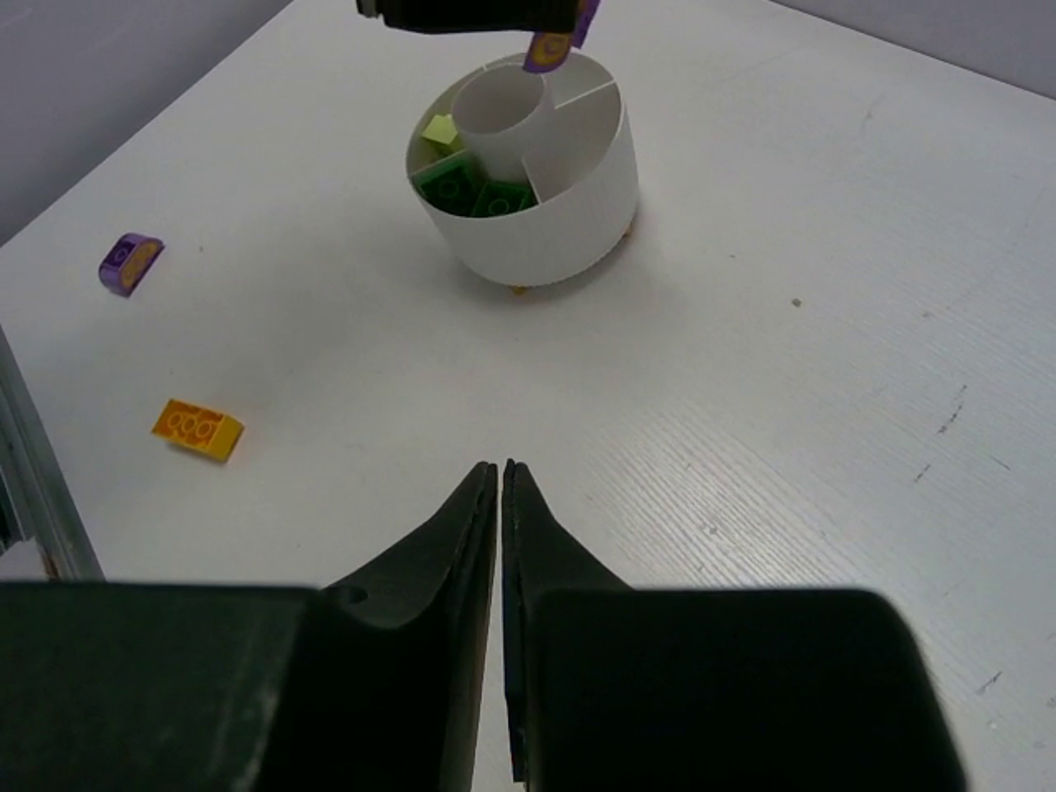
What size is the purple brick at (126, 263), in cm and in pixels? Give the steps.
Physical size ≈ 6.1 cm
Edge pixels: (108, 289), (146, 236)
Size in pixels = √((146 - 108)² + (289 - 236)²) = 65 px
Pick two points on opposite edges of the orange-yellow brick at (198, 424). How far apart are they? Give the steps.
Physical size ≈ 3.3 cm
Edge pixels: (190, 448), (205, 408)
Size in pixels = √((205 - 190)² + (448 - 408)²) = 43 px
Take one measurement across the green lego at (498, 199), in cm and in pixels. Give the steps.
Physical size ≈ 3.8 cm
Edge pixels: (477, 199), (535, 199)
Size in pixels = 535 - 477 = 58 px
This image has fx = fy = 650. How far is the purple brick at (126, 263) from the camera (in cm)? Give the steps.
Distance = focal length · physical size / size in pixels = 650 · 6.1 / 65 = 61.0 cm
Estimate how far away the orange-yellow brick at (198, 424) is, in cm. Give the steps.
Distance = focal length · physical size / size in pixels = 650 · 3.3 / 43 = 49.9 cm
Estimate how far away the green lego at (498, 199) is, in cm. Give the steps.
Distance = focal length · physical size / size in pixels = 650 · 3.8 / 58 = 42.6 cm
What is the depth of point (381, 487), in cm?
44.3
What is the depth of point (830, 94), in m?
0.471
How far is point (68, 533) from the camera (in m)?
0.516
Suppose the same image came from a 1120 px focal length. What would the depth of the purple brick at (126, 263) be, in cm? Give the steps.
Distance = focal length · physical size / size in pixels = 1120 · 6.1 / 65 = 105.1 cm
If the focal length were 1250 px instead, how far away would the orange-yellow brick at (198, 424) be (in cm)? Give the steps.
Distance = focal length · physical size / size in pixels = 1250 · 3.3 / 43 = 95.9 cm
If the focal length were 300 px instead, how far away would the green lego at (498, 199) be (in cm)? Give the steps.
Distance = focal length · physical size / size in pixels = 300 · 3.8 / 58 = 19.7 cm
